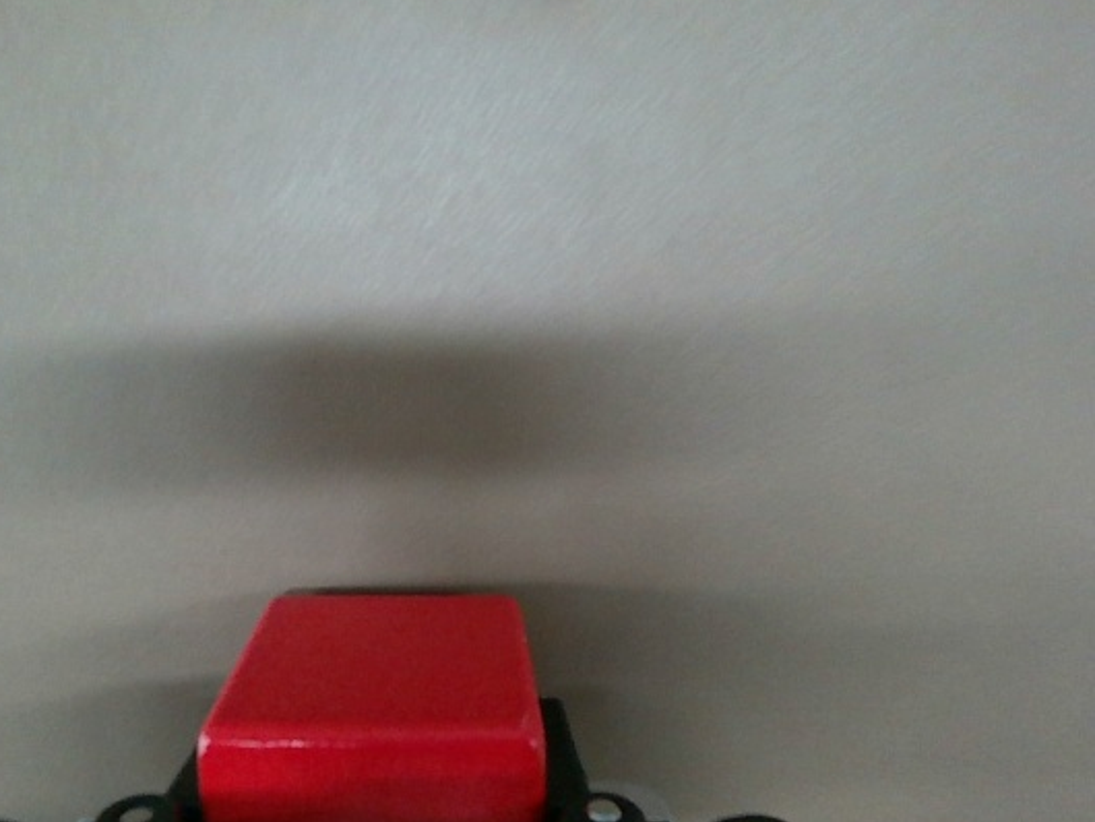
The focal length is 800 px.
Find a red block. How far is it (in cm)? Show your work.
Position in the image: (372, 740)
Endpoints: (199, 760), (544, 760)
Apparent span = 544 - 199 = 345 px
Real span ≈ 4.9 cm
Distance from the camera = focal length * real span / apparent span = 800 * 4.9 / 345 = 11.4 cm
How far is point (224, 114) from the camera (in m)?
0.143
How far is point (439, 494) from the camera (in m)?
0.157
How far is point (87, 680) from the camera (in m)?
0.163
